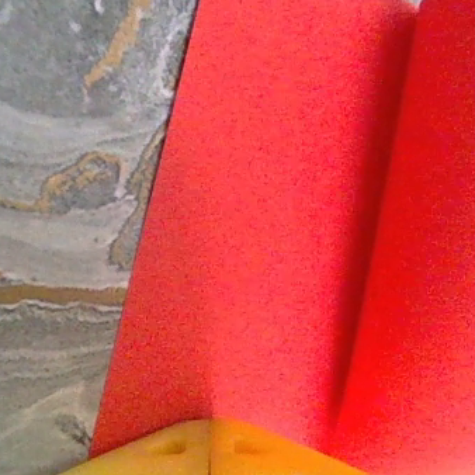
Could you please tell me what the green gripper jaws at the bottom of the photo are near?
The gripper jaws are actually yellow-orange rather than green, and they are near a red, sheet-like surface.
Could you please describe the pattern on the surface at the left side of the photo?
Wavy, stone-like swirls and veins
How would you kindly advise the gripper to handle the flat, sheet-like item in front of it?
Please grip it gently by an edge, so that it doesn't crease or bend.
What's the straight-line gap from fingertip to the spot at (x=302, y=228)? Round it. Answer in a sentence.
The gap is 4 cm.
